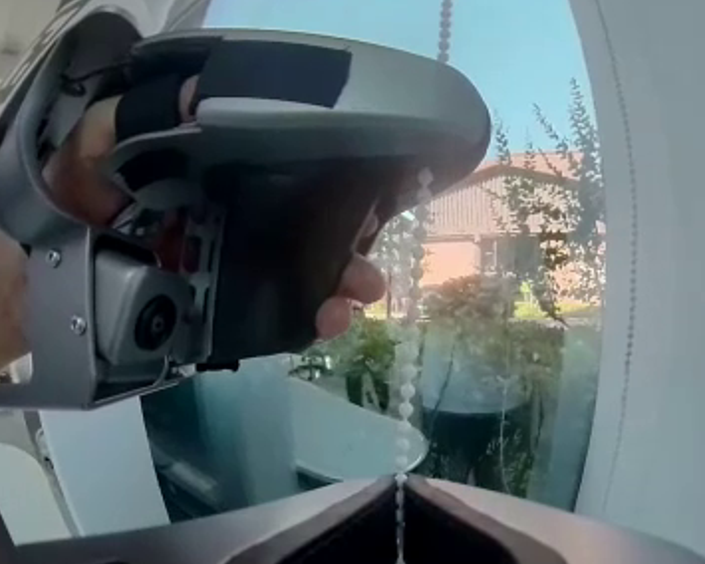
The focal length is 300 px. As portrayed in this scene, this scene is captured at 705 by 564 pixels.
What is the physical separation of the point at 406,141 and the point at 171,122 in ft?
0.262

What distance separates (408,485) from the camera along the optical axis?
0.068 m

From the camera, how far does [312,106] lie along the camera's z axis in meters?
0.087

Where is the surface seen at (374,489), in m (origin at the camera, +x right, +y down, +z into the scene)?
(0.004, 0.054, 0.067)

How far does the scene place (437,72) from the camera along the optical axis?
9.3 cm

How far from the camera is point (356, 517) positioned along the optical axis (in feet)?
0.182

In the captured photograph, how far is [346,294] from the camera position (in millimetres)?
126

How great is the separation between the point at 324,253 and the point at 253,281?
0.033 metres

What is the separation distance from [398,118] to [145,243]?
113 mm

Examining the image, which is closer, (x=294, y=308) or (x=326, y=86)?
(x=326, y=86)

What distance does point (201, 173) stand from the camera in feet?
0.369

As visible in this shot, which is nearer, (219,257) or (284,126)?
(284,126)

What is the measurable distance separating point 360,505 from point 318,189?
0.362 feet

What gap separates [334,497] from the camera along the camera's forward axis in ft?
0.207

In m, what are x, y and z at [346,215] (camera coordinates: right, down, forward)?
(-0.003, -0.027, 0.122)

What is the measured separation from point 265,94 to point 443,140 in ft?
0.195

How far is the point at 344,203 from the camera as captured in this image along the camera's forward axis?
0.121 m

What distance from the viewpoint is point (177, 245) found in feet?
0.424

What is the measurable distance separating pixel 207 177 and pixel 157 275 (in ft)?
0.135

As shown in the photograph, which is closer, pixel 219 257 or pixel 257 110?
pixel 257 110

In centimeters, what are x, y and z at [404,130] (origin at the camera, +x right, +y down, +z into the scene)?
(1.5, -5.0, 9.3)
